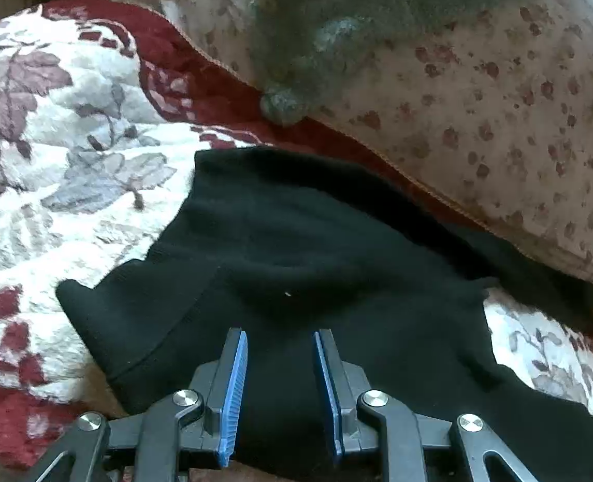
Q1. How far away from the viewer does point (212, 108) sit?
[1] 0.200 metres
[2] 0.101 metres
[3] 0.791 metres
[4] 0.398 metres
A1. 4

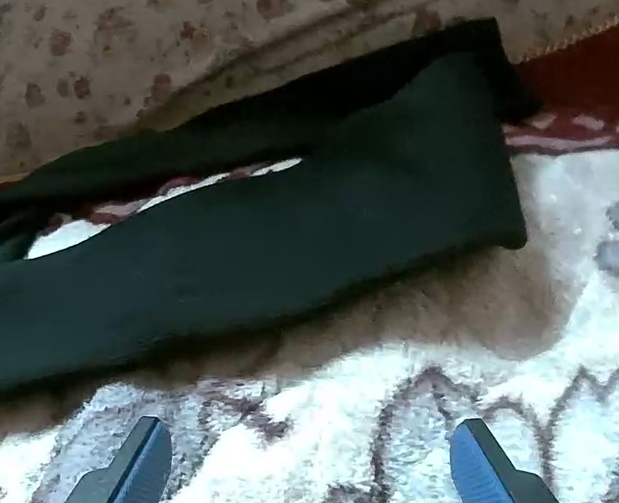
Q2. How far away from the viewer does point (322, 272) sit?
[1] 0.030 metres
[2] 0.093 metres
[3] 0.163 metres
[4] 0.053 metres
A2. 3

